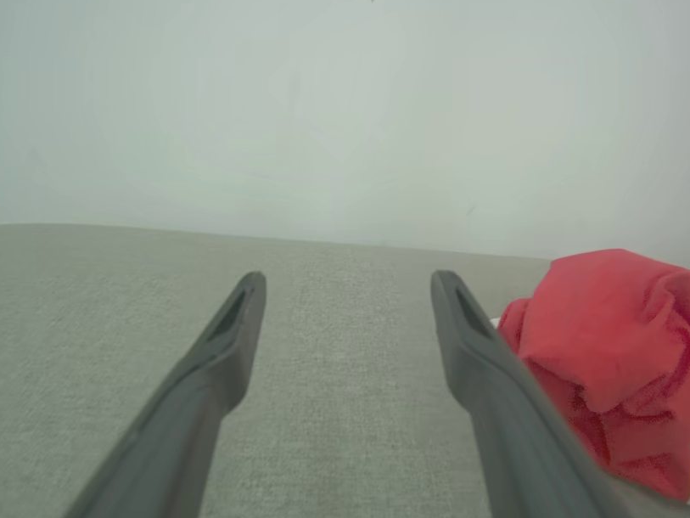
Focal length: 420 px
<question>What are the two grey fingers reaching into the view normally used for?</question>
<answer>They are used for gripping and picking up objects.</answer>
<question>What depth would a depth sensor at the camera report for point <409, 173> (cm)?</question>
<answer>About 57.2 centimeters</answer>
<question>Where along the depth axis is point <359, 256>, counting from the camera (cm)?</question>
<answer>About 40.6 centimeters</answer>
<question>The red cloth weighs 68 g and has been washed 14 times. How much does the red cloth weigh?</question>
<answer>68 g</answer>
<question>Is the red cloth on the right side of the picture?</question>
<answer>Yes, the red cloth is on the right.</answer>
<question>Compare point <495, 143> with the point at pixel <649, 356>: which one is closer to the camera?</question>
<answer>The point at pixel <649, 356></answer>
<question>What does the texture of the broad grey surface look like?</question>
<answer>Finely flecked, like woven fabric</answer>
